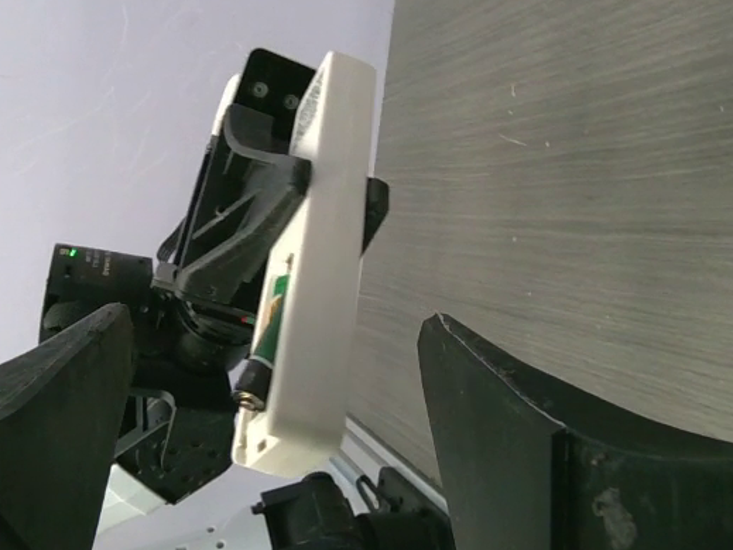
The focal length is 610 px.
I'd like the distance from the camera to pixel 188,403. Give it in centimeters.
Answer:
32.9 centimeters
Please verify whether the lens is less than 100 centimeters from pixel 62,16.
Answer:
yep
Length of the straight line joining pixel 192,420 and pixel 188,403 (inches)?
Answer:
0.4 inches
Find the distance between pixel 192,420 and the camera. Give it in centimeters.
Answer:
33.2 centimeters
